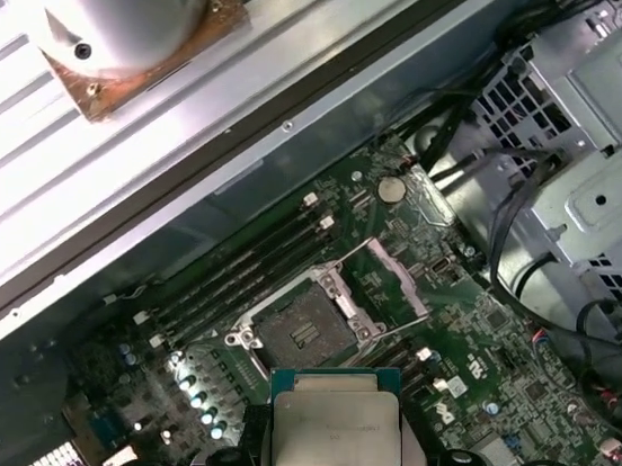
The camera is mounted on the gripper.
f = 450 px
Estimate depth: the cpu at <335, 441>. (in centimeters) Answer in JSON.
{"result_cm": 14.6}
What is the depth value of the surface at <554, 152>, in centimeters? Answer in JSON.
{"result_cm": 27.7}
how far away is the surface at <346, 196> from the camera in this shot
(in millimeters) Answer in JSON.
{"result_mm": 337}
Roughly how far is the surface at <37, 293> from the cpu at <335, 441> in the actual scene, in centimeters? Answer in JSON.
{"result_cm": 13.4}
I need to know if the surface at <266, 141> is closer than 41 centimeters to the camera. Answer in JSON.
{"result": true}
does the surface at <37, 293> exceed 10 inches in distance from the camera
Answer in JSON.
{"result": false}
